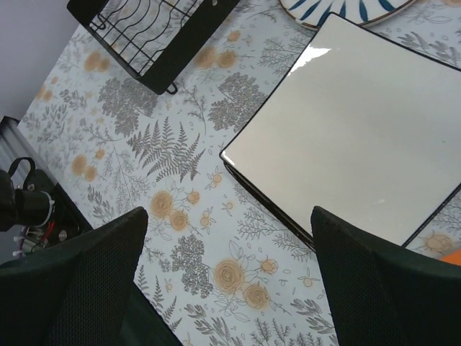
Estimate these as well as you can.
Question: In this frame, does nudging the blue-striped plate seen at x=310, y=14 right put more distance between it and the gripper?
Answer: Yes.

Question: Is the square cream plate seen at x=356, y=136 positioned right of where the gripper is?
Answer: Yes.

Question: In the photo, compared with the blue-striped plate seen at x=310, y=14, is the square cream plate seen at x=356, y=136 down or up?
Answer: down

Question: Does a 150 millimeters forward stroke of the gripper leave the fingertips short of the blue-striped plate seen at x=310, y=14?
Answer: Yes.

